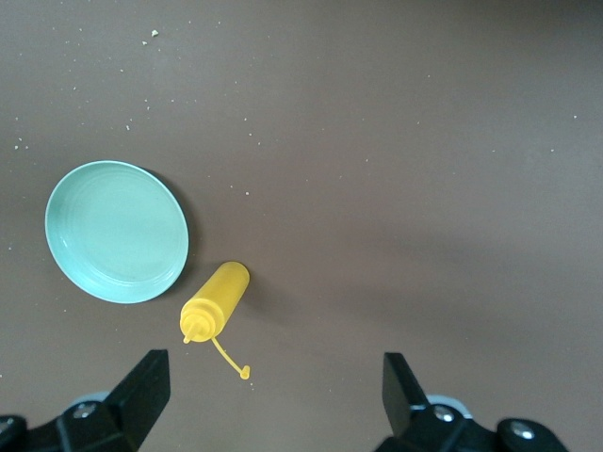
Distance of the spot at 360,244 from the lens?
493 millimetres

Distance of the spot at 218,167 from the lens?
482 millimetres

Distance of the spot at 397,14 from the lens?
429 millimetres

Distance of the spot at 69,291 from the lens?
539 millimetres

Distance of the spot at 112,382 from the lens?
570 millimetres

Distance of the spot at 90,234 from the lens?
509 millimetres

